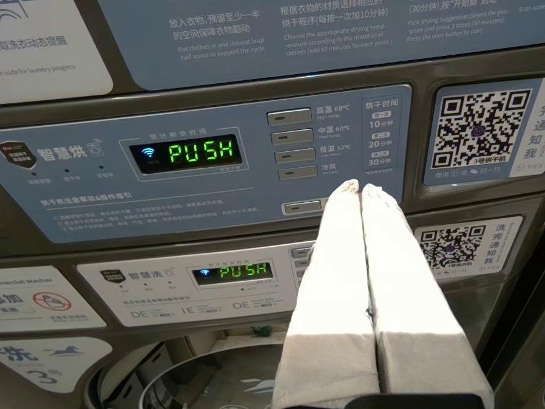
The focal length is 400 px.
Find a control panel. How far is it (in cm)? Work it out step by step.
Position in the image: (177, 164)
Edges: (6, 189), (405, 145)
Apparent size = √((405 − 6)² + (189 − 145)²) = 401 px
True size ≈ 27.8 cm
Distance from the camera = focal length × true size / apparent size = 400 × 27.8 / 401 = 27.7 cm
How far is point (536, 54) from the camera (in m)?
0.244
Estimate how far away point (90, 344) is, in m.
0.441
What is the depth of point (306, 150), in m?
0.266
